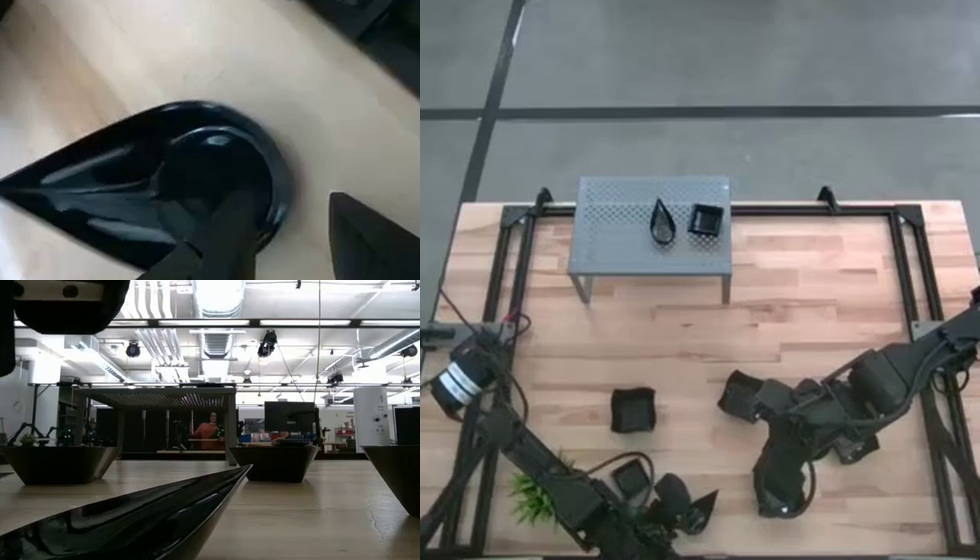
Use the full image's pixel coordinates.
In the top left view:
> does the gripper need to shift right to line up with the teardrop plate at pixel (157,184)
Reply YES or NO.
NO
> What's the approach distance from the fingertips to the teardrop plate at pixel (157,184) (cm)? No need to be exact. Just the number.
2
